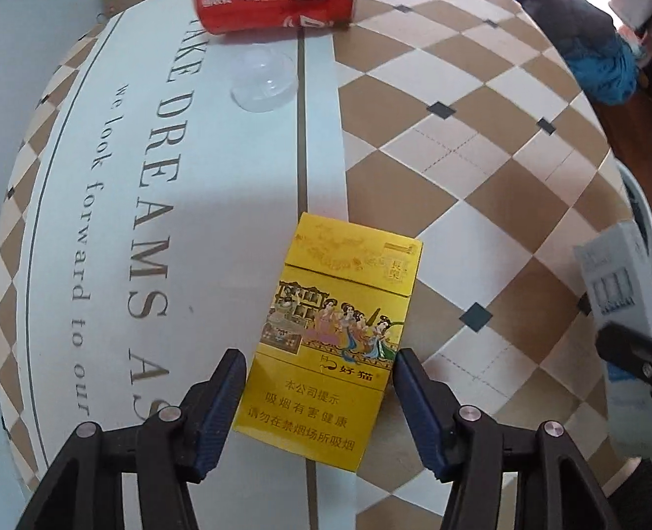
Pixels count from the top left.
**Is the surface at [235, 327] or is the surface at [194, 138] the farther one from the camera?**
the surface at [194, 138]

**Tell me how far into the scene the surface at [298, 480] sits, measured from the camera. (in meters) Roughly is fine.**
0.13 meters

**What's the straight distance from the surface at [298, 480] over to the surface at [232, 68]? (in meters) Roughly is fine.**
0.26 meters

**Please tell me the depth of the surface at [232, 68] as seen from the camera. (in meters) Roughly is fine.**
0.18 meters

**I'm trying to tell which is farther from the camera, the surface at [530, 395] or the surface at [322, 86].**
the surface at [322, 86]

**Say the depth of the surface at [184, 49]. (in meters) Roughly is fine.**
0.18 meters

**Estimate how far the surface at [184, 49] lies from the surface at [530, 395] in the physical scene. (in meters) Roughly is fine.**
0.34 meters

